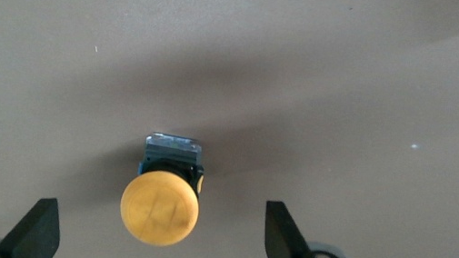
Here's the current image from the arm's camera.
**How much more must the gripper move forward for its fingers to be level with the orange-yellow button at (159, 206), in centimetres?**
0.7 centimetres

